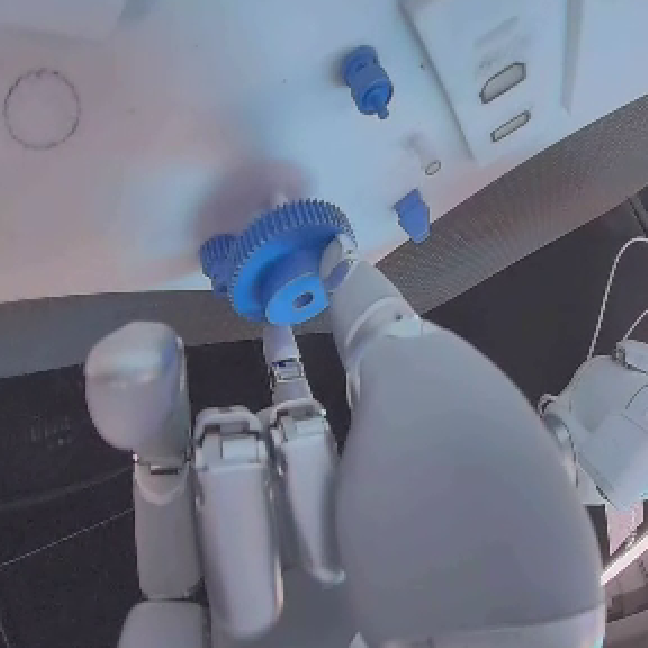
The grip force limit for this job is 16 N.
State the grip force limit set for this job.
The grip force limit is 16 N.
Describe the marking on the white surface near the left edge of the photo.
A thin dark circular outline
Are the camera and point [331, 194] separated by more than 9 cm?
Yes
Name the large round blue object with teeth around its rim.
A gear
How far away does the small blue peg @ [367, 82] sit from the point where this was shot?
9.0 cm
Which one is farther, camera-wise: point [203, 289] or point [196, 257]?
Point [203, 289]
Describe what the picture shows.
A grey robotic hand holds a toothed blue part at the edge of a white surface, with a few smaller blue pieces lying nearby.
